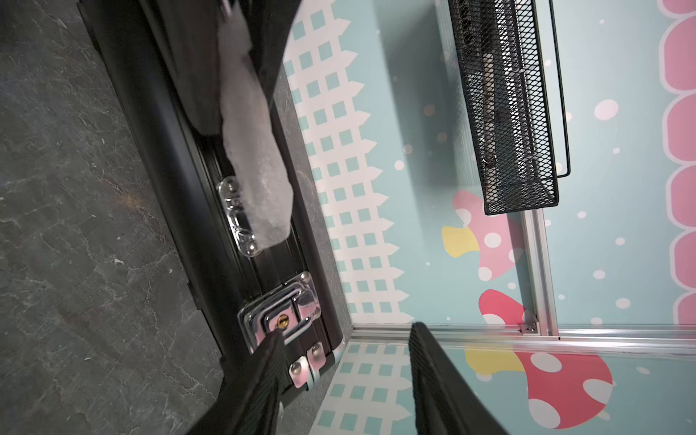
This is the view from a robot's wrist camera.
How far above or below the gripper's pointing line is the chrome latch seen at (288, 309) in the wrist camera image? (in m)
Up by 0.002 m
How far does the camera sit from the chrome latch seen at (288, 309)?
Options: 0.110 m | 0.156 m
0.110 m
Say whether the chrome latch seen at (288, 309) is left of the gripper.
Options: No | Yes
Yes
